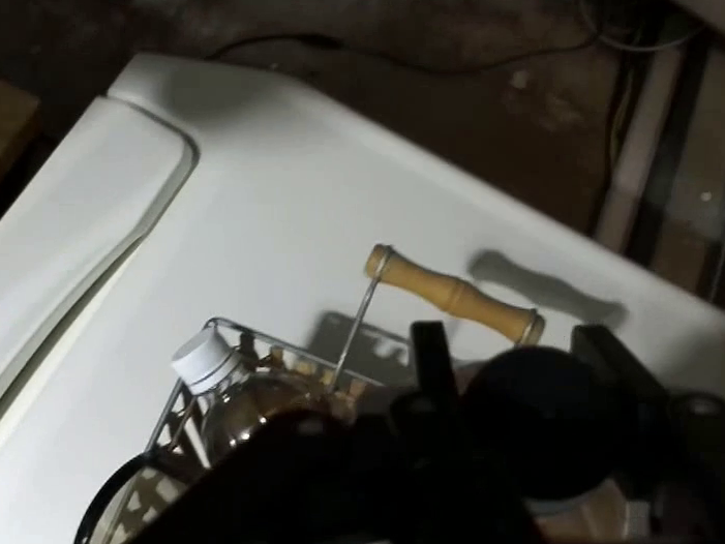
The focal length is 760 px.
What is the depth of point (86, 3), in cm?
153.5
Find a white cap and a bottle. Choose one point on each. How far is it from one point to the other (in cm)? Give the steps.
White cap: at (205, 359), depth ≈ 37.8 cm
Bottle: at (246, 390), depth ≈ 38.3 cm
Difference in the image plane ≈ 2.5 cm
Depth difference = 38.3 - 37.8 = 0.5 cm
Straight-line distance = √(difference in the image plane² + depth difference²) = √(2.5² + 0.5²) = 2.5 cm
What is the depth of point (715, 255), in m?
1.510
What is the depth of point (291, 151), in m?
0.579
